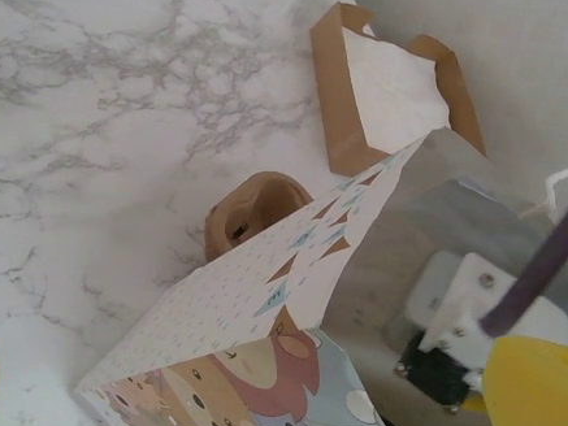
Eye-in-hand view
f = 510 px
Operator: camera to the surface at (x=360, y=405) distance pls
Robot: 13.4 cm
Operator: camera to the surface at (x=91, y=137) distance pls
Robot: 41.4 cm
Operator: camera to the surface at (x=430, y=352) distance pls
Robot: 17.9 cm
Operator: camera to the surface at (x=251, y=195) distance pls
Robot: 41.0 cm
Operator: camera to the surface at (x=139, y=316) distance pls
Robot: 38.3 cm
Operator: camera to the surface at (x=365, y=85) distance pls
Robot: 62.4 cm
